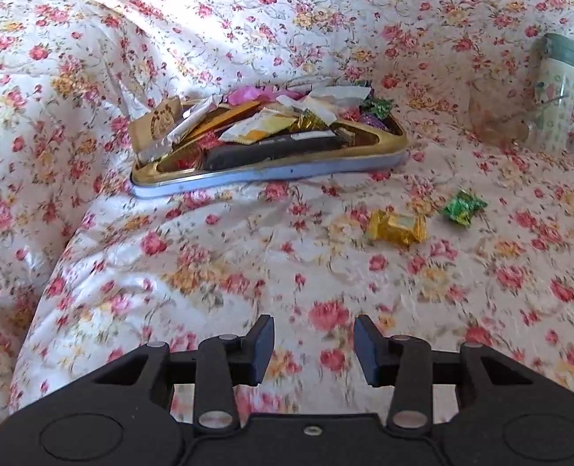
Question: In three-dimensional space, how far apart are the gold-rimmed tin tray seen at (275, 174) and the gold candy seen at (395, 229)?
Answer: About 12.5 cm.

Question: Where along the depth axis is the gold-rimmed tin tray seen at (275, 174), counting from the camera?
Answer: About 31.3 cm.

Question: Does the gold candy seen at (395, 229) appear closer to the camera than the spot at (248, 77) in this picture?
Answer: Yes.

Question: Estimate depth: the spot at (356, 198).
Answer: About 30.2 cm.

